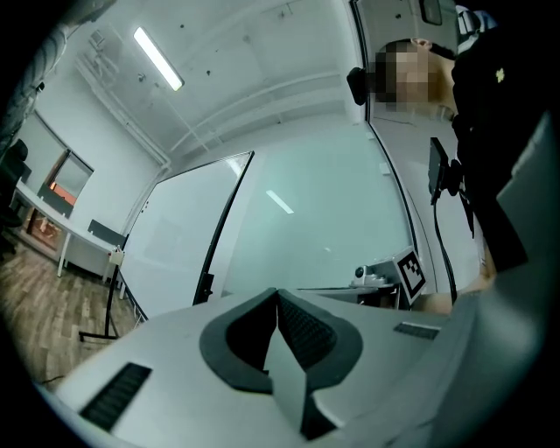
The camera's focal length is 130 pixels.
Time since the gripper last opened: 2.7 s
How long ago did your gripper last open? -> My gripper last opened 2.7 s ago.
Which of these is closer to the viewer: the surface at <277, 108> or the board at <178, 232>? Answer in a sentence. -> Between the surface at <277, 108> and the board at <178, 232>, the one that comes first in depth is the board at <178, 232>.
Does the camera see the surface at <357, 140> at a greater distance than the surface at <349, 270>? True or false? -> true
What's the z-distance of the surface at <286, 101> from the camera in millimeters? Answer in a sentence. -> From the look of it, the surface at <286, 101> is 1504 mm from the camera.
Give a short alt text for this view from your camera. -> Fisheye view of an office with whiteboards
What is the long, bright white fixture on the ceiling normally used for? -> Lighting the room
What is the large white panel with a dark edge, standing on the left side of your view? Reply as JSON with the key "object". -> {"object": "whiteboard"}
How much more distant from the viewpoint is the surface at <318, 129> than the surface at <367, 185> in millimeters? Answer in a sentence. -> The surface at <318, 129> sits deeper in the scene than the surface at <367, 185>, by 857 mm.
